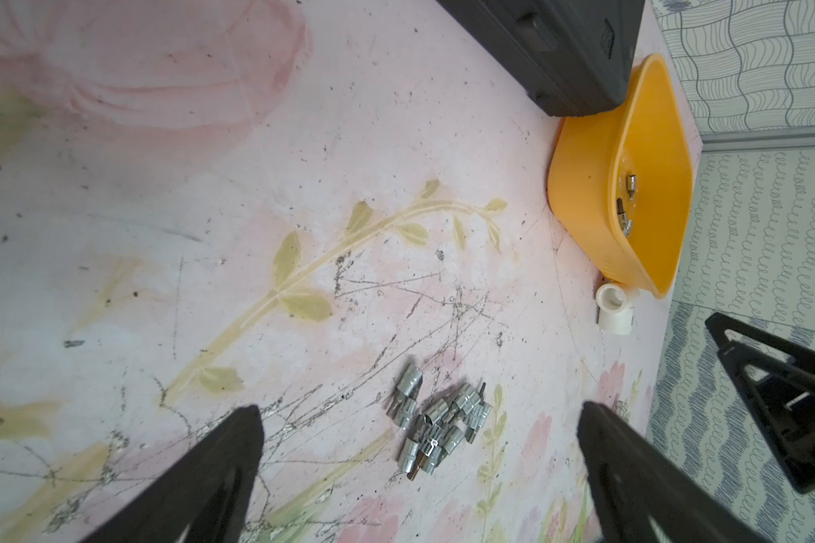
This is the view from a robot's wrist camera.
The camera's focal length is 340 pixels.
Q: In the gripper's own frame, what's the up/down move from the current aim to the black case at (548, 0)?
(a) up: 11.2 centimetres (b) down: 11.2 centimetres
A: a
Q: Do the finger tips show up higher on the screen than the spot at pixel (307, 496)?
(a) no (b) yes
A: b
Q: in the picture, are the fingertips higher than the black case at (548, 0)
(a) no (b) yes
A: a
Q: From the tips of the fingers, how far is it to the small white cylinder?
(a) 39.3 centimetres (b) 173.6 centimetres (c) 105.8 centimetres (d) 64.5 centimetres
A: a
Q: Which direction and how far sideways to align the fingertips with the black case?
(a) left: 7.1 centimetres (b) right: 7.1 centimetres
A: b
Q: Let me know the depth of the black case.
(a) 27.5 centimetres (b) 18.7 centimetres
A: b
